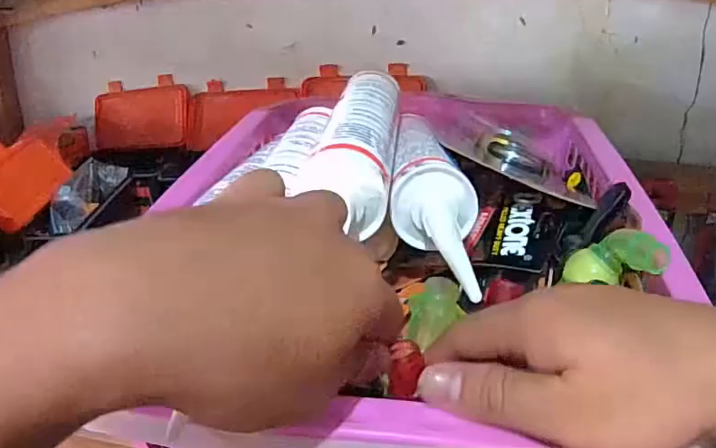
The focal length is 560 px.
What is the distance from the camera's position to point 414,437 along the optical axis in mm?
173

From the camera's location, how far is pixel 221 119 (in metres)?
0.679

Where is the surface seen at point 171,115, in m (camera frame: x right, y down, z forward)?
(-0.242, -0.142, 0.684)

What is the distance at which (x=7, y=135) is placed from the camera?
0.706 metres

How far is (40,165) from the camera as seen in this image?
1.897 feet

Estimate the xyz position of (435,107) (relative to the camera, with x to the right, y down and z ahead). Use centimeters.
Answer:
(7.3, -11.2, 52.1)

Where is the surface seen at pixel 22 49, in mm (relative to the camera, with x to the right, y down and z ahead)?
(-477, -251, 658)

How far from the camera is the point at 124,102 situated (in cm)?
69.0

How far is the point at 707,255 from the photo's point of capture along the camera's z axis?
621 millimetres

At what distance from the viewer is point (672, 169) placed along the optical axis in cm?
64.3

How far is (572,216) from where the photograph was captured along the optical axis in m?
0.351

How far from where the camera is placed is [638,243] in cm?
27.2
